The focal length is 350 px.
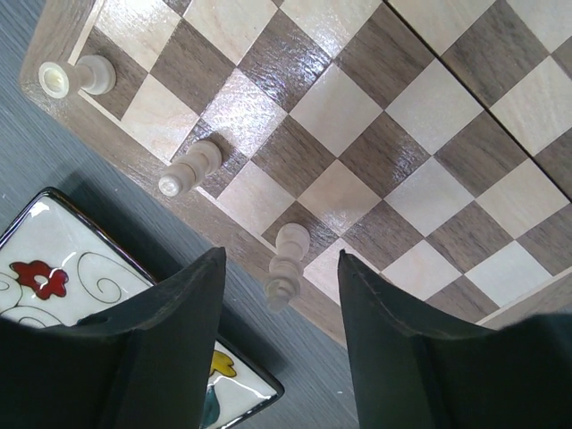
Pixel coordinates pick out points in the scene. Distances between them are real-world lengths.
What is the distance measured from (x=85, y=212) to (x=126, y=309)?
0.156m

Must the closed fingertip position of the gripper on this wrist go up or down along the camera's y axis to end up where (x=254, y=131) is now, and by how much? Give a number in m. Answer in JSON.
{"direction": "up", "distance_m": 0.057}

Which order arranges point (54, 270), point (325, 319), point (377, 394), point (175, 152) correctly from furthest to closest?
1. point (54, 270)
2. point (325, 319)
3. point (175, 152)
4. point (377, 394)

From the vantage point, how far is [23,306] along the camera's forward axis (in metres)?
0.261

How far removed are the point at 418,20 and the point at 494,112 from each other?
0.050 meters

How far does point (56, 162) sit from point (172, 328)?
18.9cm

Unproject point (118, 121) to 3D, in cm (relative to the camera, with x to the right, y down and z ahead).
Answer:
(-8.5, -4.7, 17.4)

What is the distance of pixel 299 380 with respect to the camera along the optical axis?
271 mm

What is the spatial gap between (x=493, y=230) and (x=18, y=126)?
0.901 ft

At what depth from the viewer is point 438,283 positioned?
18.7 centimetres

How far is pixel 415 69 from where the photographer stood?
0.474ft

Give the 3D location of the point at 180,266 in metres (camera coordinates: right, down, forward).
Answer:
(-0.073, 0.036, 0.239)

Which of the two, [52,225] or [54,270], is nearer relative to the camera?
[52,225]

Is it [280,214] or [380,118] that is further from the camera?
[280,214]

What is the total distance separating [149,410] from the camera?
2.83 inches

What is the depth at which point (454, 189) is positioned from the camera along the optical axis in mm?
163

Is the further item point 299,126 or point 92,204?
point 92,204

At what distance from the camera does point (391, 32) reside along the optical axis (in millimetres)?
140

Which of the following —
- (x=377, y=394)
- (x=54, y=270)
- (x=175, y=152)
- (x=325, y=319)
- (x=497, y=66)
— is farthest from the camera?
(x=54, y=270)

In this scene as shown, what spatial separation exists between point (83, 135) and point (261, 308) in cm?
15.3

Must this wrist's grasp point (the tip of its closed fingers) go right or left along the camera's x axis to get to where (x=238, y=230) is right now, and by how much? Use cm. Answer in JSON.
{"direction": "left", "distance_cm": 2.4}

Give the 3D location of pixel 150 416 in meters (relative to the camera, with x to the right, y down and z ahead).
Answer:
(-0.029, 0.043, 0.074)

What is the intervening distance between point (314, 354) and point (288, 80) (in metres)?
0.192

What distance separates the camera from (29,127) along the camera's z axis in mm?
210

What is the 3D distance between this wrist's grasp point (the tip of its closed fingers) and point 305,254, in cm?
3.7

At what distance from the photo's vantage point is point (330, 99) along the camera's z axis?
0.155 metres

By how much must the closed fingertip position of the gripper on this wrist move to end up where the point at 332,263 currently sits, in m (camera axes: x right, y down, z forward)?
(0.027, 0.009, 0.042)
